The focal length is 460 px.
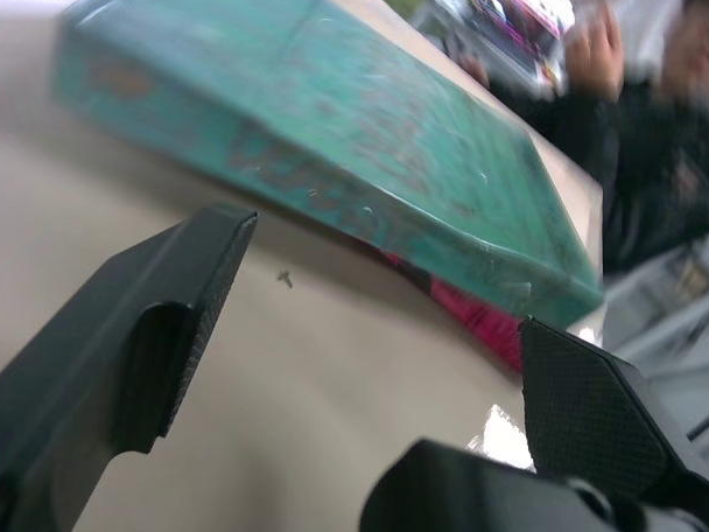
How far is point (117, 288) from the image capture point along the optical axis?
6.3 centimetres

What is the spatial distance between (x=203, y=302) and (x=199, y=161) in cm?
10.5

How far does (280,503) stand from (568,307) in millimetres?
152

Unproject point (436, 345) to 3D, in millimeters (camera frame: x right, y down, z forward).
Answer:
(36, 35, 203)

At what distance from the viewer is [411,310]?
21.0 cm

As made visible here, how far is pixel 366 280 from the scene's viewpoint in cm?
20.8

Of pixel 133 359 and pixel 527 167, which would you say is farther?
pixel 527 167

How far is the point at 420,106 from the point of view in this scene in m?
0.24

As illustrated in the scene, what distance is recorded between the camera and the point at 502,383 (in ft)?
0.69

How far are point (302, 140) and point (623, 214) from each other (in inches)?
34.05

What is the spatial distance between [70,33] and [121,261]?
107 mm

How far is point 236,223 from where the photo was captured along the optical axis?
0.08 meters

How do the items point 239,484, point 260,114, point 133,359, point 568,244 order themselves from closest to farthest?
point 133,359, point 239,484, point 260,114, point 568,244

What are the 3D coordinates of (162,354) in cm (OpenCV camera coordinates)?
(-2.6, 1.2, 6.3)

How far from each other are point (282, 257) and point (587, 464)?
0.14m

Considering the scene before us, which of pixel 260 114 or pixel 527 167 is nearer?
pixel 260 114

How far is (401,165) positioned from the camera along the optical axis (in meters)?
0.19

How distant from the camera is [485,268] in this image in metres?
0.19

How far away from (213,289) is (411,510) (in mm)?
40

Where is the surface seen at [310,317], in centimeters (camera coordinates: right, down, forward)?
(-1.6, 1.9, 17.2)

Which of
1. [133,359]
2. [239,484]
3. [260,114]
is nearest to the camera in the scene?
[133,359]

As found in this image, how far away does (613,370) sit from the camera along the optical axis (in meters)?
0.08

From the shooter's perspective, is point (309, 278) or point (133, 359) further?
point (309, 278)
